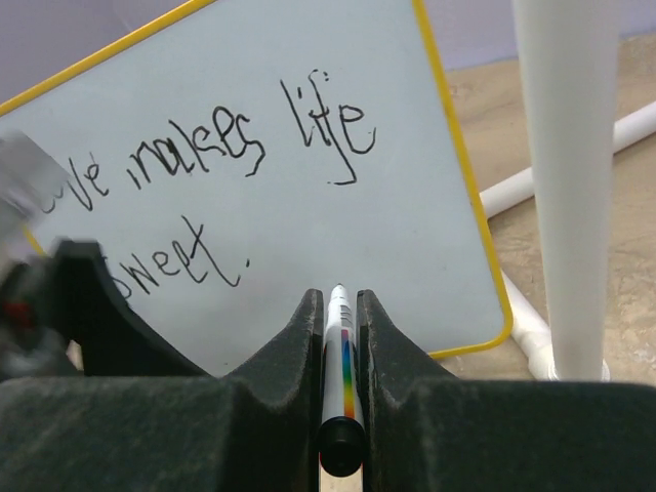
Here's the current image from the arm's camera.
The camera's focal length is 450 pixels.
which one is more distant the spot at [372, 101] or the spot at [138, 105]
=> the spot at [138, 105]
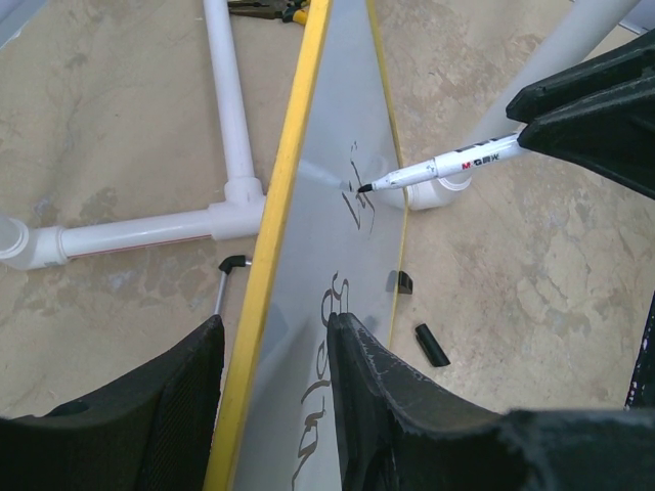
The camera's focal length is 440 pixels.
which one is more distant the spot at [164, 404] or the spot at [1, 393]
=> the spot at [1, 393]
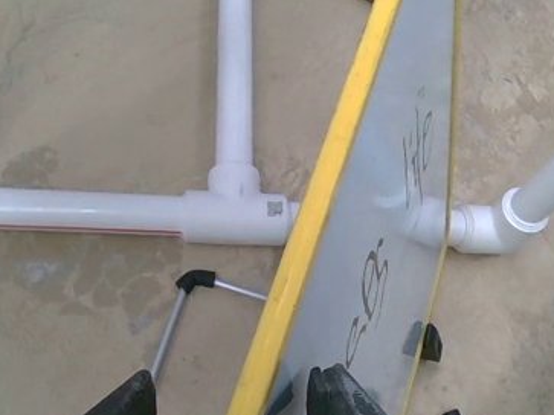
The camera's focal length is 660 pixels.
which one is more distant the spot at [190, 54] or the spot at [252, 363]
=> the spot at [190, 54]
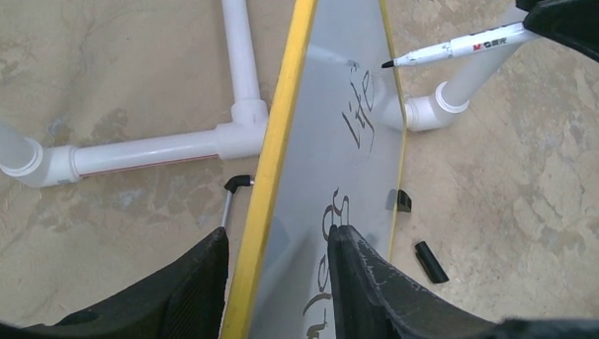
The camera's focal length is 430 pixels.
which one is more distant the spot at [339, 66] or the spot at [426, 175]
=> the spot at [426, 175]
